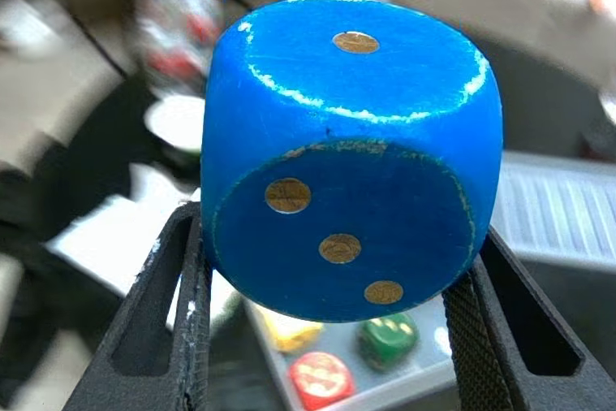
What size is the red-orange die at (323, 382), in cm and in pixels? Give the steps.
Real size ≈ 5.4 cm
Edges: (309, 352), (333, 403)
Size in the image = √((333 − 309)² + (403 − 352)²) = 56 px
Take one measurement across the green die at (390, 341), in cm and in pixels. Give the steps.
Real size ≈ 6.1 cm
Edges: (359, 349), (418, 336)
Size in the image = √((418 − 359)² + (349 − 336)²) = 60 px
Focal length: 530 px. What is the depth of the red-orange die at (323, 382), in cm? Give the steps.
Distance = focal length × real size ÷ size in the image = 530 × 5.4 ÷ 56 = 51.1 cm
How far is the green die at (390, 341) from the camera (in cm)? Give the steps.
Distance = focal length × real size ÷ size in the image = 530 × 6.1 ÷ 60 = 53.9 cm
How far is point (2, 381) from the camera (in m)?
0.947
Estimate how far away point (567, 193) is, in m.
0.740
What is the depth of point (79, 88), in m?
1.643
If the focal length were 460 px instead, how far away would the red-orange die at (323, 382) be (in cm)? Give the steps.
Distance = focal length × real size ÷ size in the image = 460 × 5.4 ÷ 56 = 44.4 cm
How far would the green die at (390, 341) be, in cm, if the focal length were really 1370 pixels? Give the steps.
Distance = focal length × real size ÷ size in the image = 1370 × 6.1 ÷ 60 = 139.3 cm
